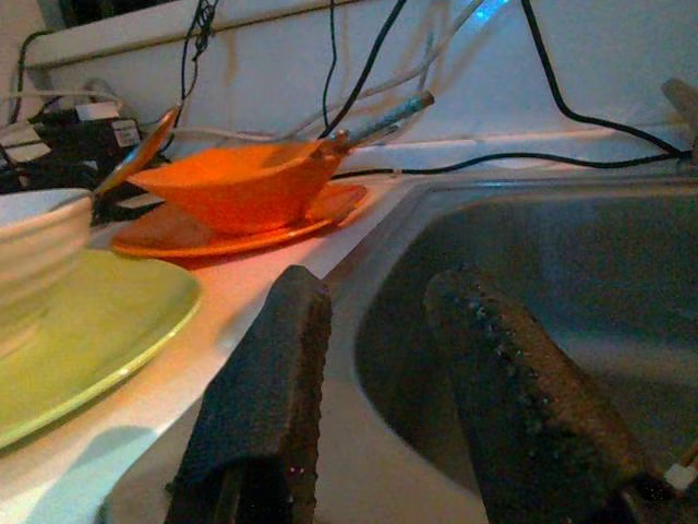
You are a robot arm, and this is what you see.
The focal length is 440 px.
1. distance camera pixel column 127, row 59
662 mm
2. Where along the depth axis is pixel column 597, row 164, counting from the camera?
450 mm
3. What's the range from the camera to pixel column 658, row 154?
430 mm
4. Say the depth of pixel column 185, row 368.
201 mm
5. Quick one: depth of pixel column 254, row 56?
562 mm
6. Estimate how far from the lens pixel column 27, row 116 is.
715 mm
